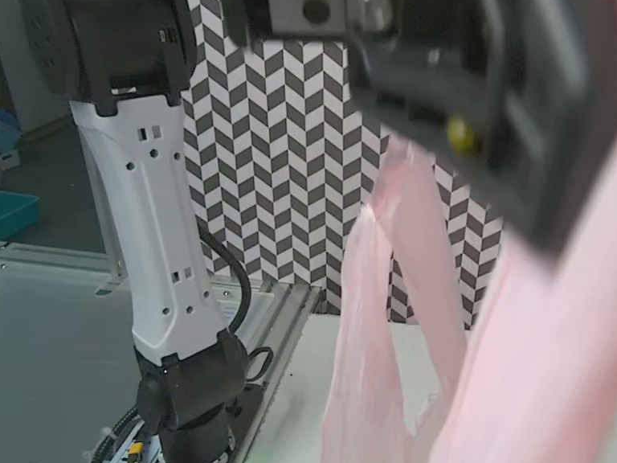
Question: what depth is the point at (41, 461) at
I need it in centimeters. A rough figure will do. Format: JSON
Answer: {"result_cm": 58}

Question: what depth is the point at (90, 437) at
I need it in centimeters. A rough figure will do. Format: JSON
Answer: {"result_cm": 60}

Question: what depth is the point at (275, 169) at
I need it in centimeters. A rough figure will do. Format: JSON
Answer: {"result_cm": 76}

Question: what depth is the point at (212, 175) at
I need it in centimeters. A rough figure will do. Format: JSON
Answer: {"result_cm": 79}

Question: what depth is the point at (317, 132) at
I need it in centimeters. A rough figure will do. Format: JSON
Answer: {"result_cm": 72}

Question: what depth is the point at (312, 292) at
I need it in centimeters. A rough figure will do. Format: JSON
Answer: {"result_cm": 81}

